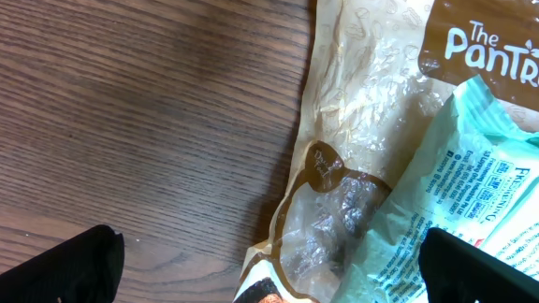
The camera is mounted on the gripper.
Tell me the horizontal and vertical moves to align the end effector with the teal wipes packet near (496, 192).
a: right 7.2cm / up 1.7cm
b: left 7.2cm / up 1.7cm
a
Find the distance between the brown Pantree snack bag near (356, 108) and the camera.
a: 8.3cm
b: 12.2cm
b
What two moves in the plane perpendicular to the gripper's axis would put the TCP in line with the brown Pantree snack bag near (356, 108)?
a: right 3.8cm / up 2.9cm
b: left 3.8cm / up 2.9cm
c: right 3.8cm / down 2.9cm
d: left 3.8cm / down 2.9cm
a
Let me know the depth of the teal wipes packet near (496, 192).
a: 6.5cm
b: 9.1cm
b
